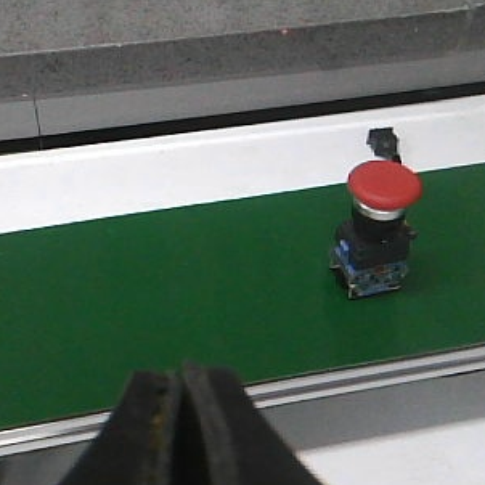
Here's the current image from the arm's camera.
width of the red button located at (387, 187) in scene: 37 mm
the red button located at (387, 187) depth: 409 mm
